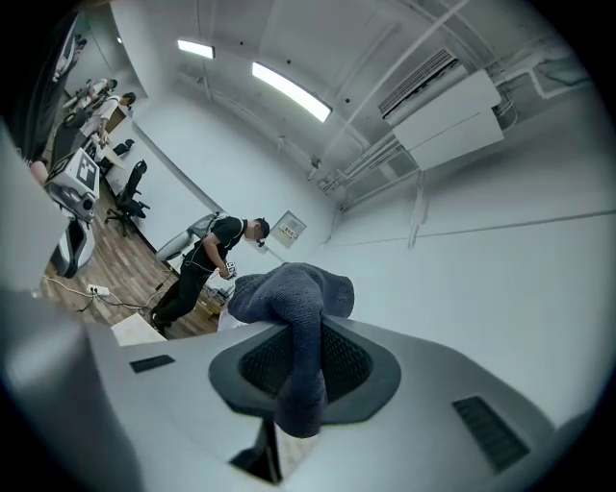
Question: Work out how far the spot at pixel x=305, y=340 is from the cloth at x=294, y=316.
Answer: I get 1.9 cm.

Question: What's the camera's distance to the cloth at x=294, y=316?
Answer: 8.8 cm.

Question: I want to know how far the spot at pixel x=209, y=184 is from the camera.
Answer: 226.4 cm from the camera.

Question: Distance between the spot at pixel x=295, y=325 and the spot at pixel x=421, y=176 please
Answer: Around 195.6 cm.

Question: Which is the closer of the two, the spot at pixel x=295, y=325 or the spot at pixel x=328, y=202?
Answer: The spot at pixel x=295, y=325, I think.

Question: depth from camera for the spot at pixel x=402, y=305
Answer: Its depth is about 76.4 cm.

